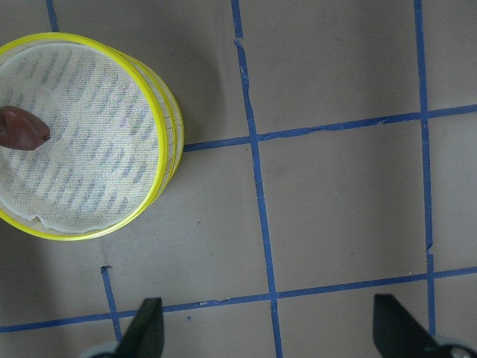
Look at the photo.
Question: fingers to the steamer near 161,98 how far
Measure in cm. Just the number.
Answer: 28.9

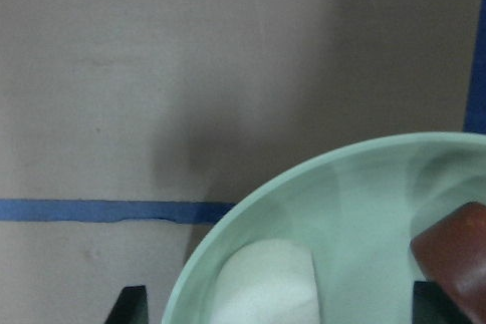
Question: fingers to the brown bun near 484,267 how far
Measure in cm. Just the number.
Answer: 7.3

